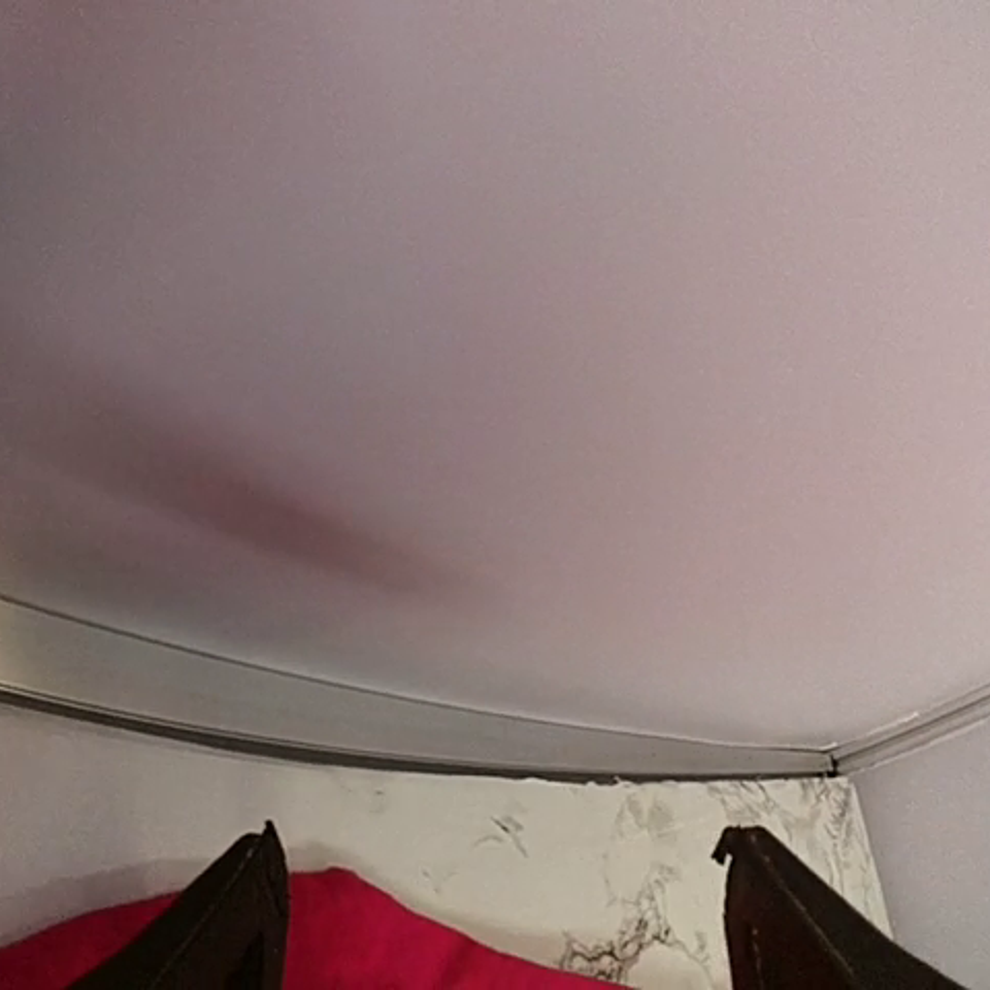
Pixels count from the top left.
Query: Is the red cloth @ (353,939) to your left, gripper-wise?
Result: yes
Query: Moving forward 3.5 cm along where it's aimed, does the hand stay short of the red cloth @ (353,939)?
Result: no
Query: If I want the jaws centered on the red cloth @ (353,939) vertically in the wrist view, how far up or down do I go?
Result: down: 6.2 cm
